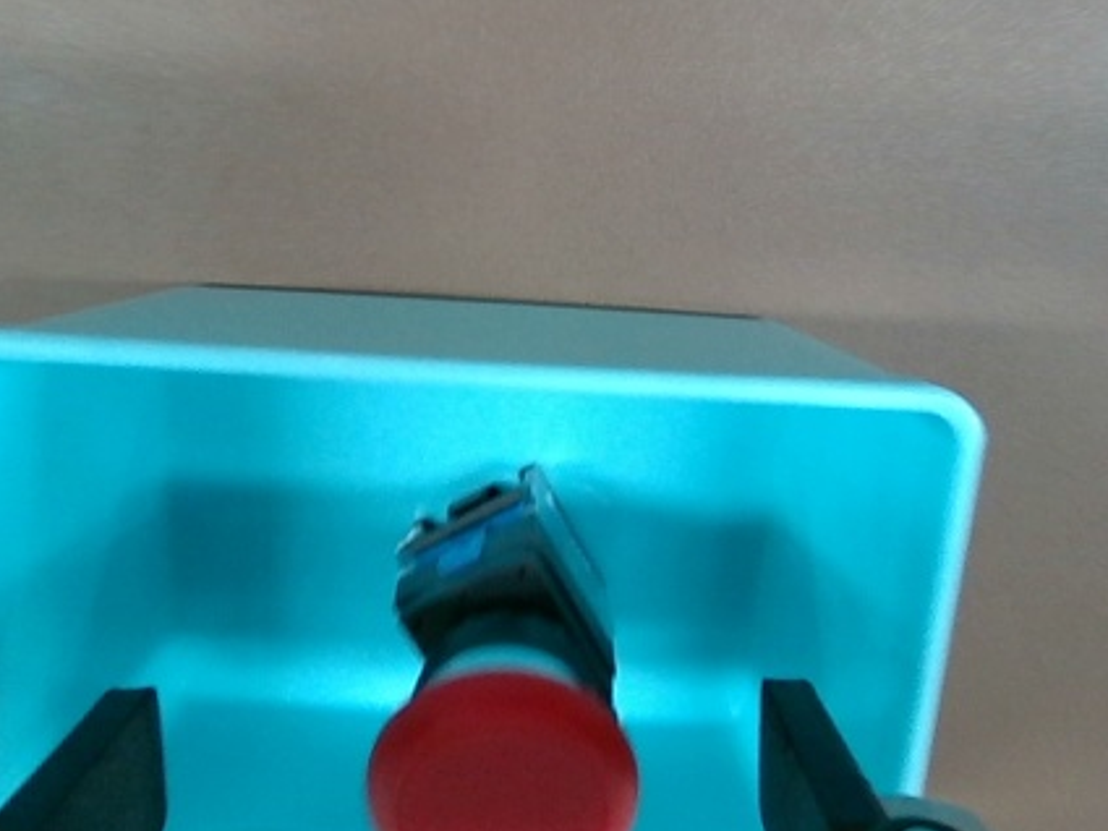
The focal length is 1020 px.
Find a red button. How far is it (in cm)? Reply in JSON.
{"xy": [503, 782], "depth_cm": 13.4}
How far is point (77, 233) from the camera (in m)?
0.20
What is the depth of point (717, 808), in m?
0.20
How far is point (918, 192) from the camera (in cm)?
19.7
